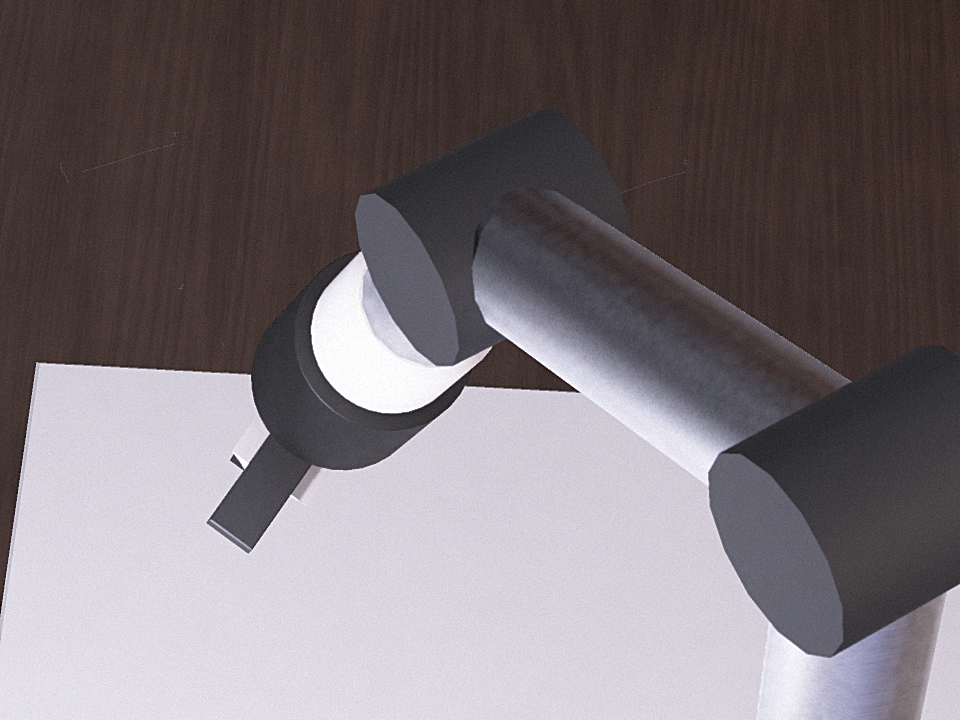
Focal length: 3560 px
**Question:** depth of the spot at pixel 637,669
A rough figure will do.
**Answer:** 1.6 m

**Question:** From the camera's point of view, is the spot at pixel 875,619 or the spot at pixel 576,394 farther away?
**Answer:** the spot at pixel 576,394

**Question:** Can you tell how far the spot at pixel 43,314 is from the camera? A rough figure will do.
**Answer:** 2.6 m

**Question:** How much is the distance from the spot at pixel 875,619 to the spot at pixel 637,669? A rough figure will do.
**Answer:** 0.7 m

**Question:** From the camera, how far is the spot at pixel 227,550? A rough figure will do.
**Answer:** 1.6 m

